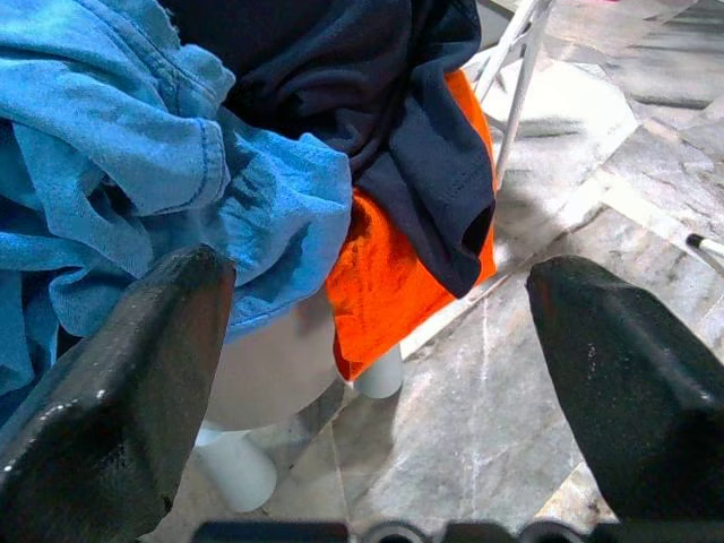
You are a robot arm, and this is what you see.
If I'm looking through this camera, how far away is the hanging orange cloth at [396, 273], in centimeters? 21.9
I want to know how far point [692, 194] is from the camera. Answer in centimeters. 104.9
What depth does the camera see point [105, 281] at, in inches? 6.1
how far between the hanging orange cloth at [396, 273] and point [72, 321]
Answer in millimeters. 132
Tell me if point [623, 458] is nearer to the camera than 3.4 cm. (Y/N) N
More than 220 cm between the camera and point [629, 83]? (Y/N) N
